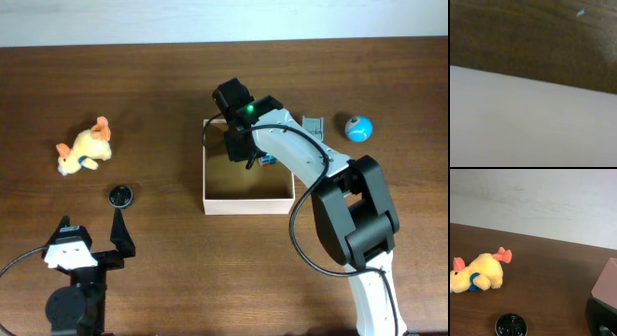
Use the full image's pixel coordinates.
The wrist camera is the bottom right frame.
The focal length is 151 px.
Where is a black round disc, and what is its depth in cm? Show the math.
Position in the image: (511, 325)
Endpoints: (495, 324), (526, 324)
Span in pixels = 526 − 495 = 31 px
Physical span ≈ 5.0 cm
Distance from the camera = focal length × physical span / span in pixels = 151 × 5.0 / 31 = 24.4 cm
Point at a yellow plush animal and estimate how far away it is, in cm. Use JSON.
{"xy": [478, 275], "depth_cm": 30.3}
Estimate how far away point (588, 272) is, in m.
0.448
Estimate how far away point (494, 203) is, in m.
0.564
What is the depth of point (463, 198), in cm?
56.6
